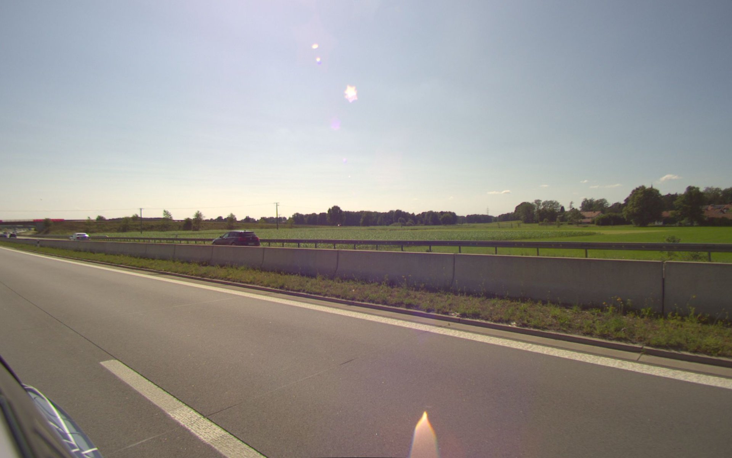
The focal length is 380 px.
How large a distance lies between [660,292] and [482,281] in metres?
2.80

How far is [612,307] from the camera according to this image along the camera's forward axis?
595cm

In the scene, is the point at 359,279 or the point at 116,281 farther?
the point at 116,281

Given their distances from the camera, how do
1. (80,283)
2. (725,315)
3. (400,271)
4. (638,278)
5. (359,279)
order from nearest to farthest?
(725,315) < (638,278) < (400,271) < (359,279) < (80,283)

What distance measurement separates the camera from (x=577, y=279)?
6.52m

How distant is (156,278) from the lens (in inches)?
505

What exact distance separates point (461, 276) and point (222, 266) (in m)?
9.29

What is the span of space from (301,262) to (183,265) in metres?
6.88

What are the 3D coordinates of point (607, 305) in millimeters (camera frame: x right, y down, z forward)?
(3942, 1202, 6063)

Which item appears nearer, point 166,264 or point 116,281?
point 116,281

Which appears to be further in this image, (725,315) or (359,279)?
(359,279)

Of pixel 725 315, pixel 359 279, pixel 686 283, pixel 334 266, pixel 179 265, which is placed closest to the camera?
pixel 725 315

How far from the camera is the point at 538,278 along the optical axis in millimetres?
6927

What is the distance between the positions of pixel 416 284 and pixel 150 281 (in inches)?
342

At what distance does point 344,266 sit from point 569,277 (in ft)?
17.8

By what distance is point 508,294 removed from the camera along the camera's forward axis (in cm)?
709

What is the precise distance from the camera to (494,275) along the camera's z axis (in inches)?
293

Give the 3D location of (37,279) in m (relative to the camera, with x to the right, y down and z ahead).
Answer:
(-10.89, 1.70, 12.83)

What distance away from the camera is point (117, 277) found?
13.3 m

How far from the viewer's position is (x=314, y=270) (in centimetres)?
1081

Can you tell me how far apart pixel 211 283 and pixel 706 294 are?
38.2 ft

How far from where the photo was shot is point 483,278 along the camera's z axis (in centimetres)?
765

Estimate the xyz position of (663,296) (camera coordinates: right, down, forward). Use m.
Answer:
(4.55, 1.00, 5.70)
